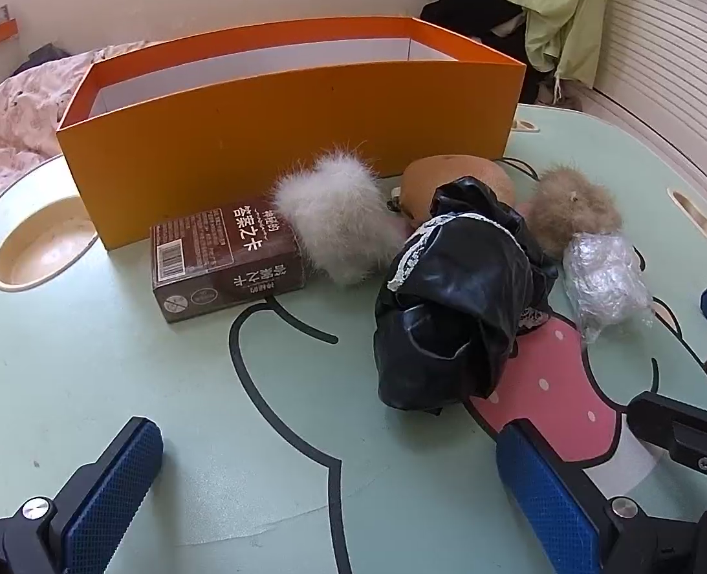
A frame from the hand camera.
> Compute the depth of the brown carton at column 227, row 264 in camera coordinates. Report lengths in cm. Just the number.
13.2
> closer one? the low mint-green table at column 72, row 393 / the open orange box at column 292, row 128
low mint-green table
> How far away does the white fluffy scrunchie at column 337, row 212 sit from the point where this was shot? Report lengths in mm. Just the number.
128
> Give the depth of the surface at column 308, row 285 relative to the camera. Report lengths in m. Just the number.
0.155
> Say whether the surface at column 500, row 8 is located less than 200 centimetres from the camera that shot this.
Yes
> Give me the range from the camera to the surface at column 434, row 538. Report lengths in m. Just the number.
0.092
